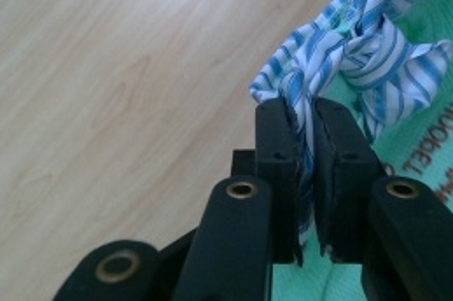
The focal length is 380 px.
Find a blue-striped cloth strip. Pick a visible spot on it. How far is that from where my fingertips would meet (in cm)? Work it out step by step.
Where the fingertips would meet: pixel (293, 130), depth ≈ 11.2 cm
Blue-striped cloth strip: pixel (352, 44), depth ≈ 10.3 cm
Ahead = object depth - fingertip depth = 10.3 - 11.2 = -0.9 cm
Right of the fingertips ≈ 1.5 cm
Down from the fingertips ≈ -2.4 cm
Total distance = √(ahead² + right² + down²) = √((-0.9)² + 1.5² + (-2.4)²) = 3.0 cm
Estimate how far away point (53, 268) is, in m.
0.206
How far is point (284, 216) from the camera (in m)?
0.077
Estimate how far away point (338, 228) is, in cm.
7.6
